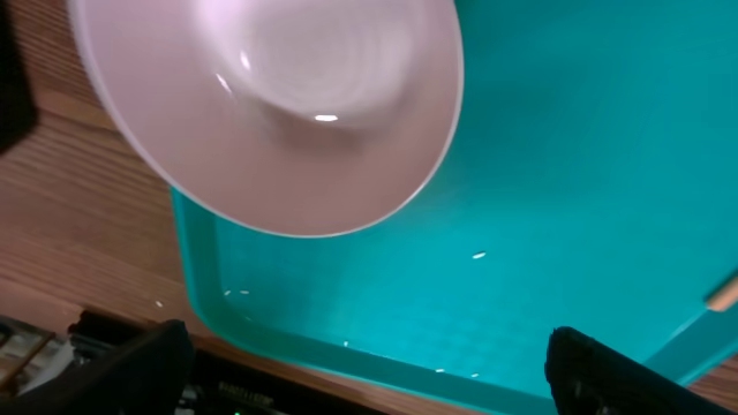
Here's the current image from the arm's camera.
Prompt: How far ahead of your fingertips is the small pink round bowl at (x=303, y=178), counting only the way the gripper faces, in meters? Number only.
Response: 0.079

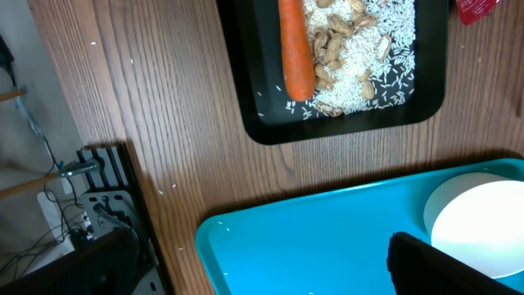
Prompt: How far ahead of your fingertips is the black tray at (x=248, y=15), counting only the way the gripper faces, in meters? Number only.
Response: 0.225

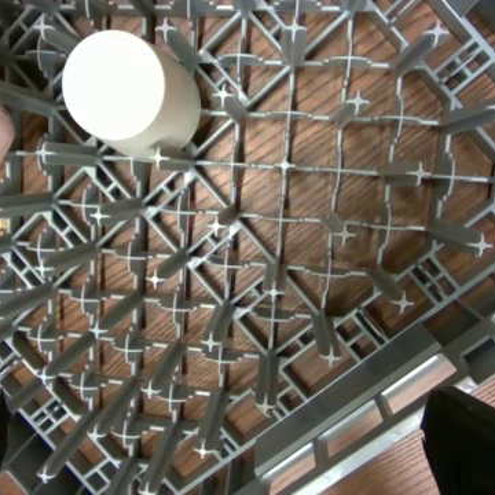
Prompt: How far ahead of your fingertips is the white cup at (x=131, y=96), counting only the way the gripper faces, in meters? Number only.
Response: 0.178

